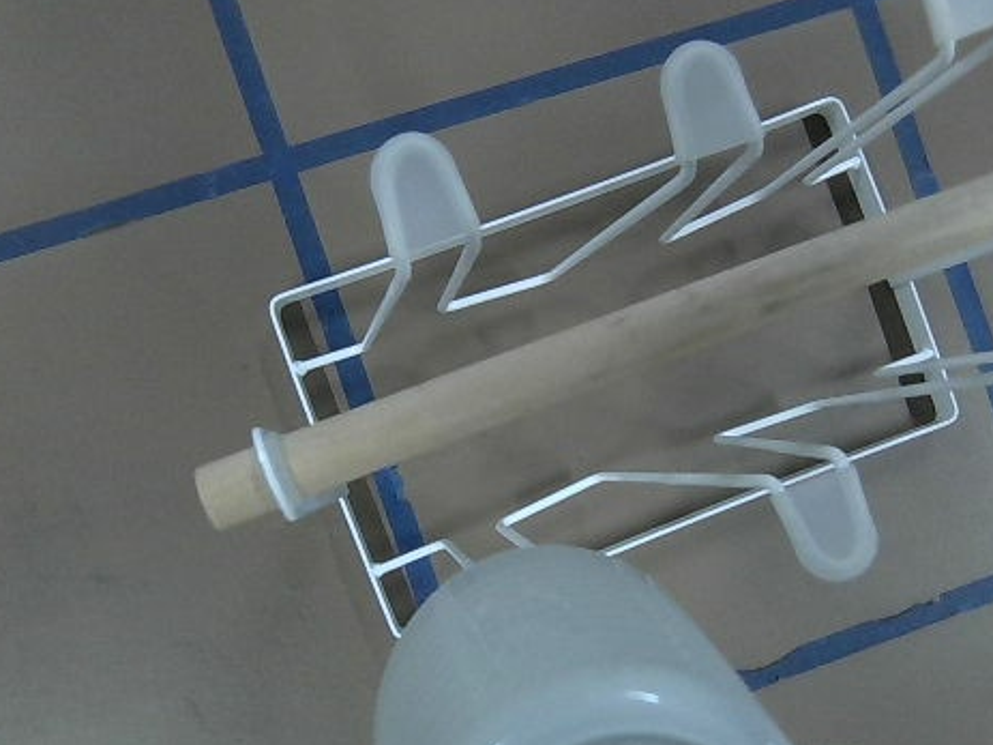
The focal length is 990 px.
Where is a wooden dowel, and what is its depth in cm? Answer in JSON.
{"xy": [736, 327], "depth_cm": 20.6}
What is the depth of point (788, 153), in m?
0.387
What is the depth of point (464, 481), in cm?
37.2
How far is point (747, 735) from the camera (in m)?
0.139
